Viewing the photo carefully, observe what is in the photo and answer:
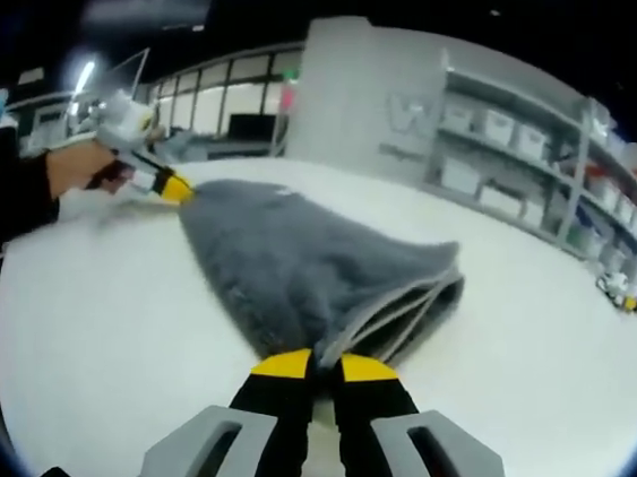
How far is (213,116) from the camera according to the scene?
12.528ft

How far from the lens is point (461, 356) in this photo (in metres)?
0.139

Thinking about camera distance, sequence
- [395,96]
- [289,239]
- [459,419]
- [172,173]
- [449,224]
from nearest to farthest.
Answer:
[459,419], [289,239], [172,173], [449,224], [395,96]

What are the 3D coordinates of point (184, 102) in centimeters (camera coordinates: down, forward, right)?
(-294.9, 394.7, -286.5)

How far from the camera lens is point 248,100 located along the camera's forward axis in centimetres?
348.8

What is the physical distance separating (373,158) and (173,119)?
15.026ft

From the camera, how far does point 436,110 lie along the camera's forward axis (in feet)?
5.305

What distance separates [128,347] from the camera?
98 mm

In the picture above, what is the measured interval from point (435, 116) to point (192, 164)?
6.059 ft

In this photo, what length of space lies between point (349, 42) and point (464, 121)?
165.9 cm

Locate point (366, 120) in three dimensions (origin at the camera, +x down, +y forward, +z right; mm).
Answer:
(-1343, 2446, 536)

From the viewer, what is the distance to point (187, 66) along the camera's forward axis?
3.527 metres

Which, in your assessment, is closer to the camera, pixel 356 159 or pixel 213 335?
pixel 213 335

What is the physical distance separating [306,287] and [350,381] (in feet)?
0.253

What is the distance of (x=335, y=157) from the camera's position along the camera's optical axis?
2691 mm

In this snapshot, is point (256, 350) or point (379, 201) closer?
point (256, 350)

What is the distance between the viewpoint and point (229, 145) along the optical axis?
2166 mm

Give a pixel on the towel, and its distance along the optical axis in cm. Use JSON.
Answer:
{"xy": [292, 261], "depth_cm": 17.4}
